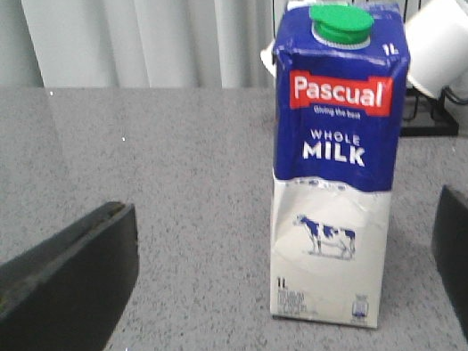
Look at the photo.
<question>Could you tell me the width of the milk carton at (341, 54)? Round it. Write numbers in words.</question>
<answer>seven centimetres</answer>
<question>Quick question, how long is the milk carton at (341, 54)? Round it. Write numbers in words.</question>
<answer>twenty-one centimetres</answer>
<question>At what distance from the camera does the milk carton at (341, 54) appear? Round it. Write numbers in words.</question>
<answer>twenty-three centimetres</answer>
